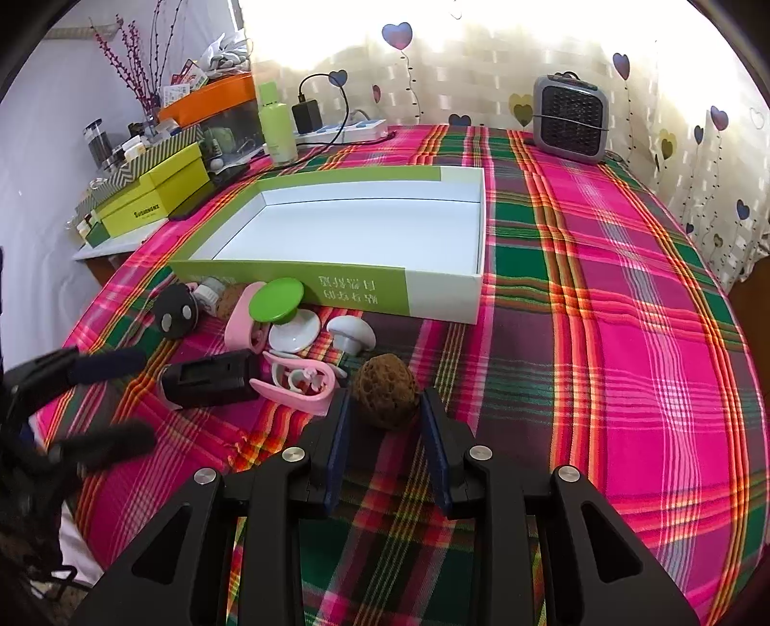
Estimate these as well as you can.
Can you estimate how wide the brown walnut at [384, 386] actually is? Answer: 1.0in.
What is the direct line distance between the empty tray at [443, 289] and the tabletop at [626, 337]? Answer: 4.7in.
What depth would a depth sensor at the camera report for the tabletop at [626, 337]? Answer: 5.2in.
